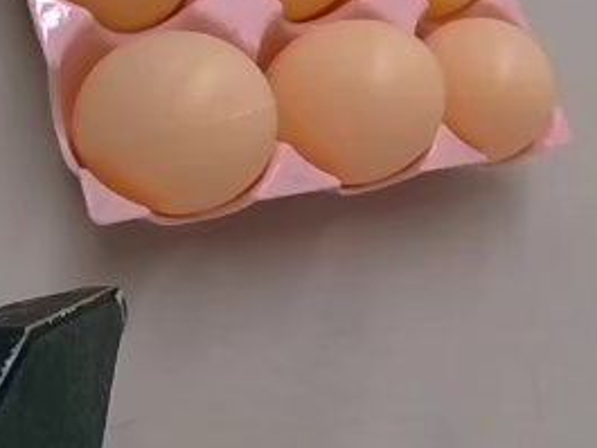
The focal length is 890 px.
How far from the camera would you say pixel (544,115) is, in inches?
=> 9.1 inches
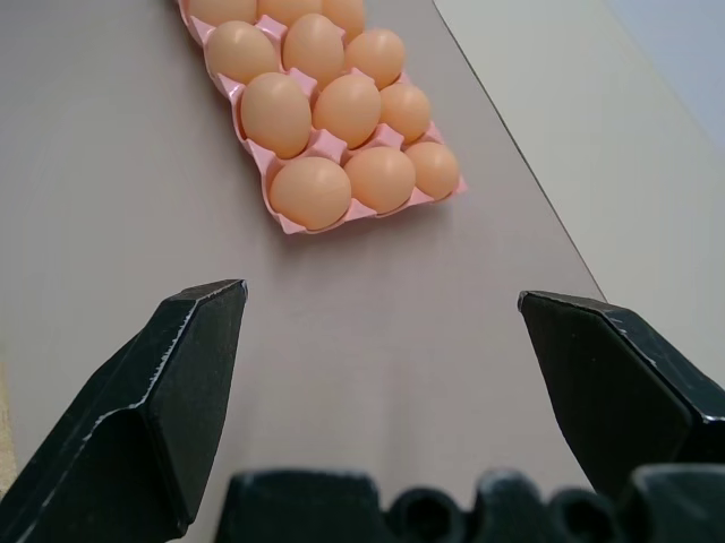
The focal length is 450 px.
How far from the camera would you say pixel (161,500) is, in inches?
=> 2.5 inches
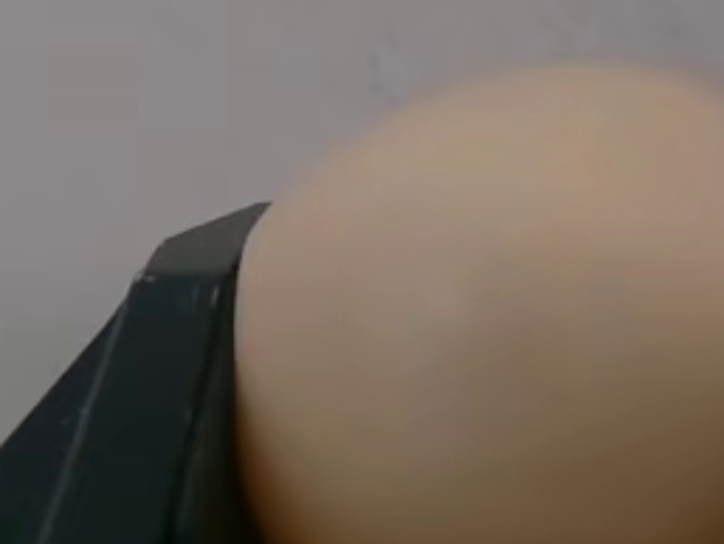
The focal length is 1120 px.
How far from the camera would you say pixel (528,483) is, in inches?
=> 2.6 inches
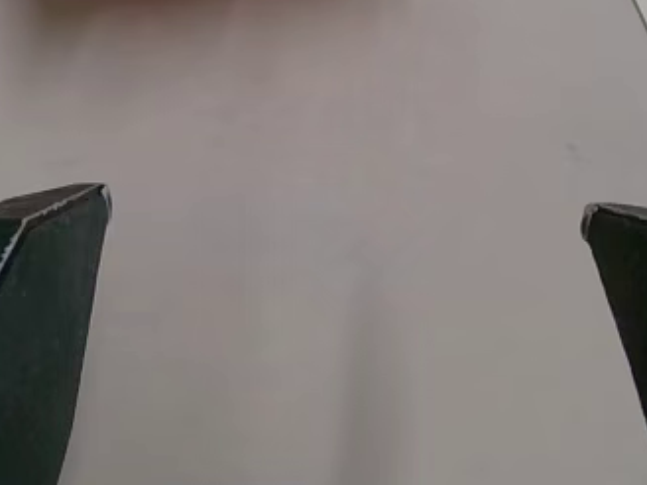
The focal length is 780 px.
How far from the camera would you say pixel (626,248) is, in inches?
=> 3.7 inches
